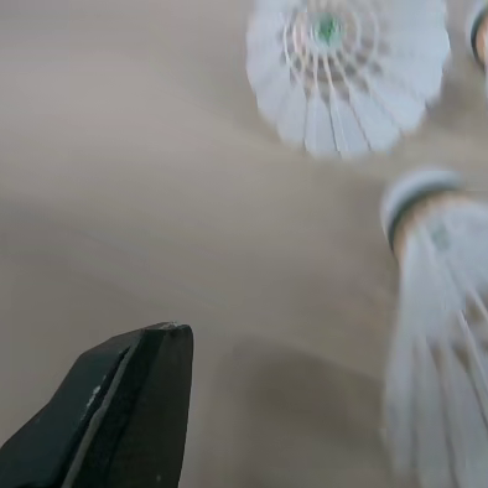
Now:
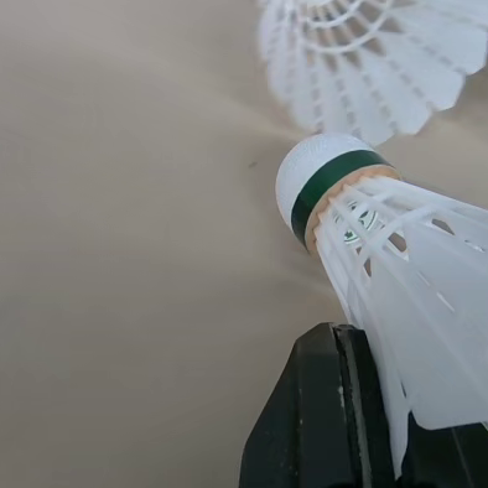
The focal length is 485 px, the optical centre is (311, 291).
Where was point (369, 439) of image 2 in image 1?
on the gripper
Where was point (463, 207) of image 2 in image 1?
moved
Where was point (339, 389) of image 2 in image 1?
on the gripper
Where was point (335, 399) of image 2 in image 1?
on the gripper
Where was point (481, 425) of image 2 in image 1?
on the gripper
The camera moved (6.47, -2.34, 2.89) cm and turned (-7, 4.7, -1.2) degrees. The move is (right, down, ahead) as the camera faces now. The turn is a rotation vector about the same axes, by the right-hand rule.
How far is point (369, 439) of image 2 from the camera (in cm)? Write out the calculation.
Same point in image 1: it moves with the camera, so can't triangulate
Depth by eye ≈ 6.3 cm
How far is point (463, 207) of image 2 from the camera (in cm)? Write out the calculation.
Same point in image 1: it moved, so can't triangulate
Depth by eye ≈ 9.6 cm
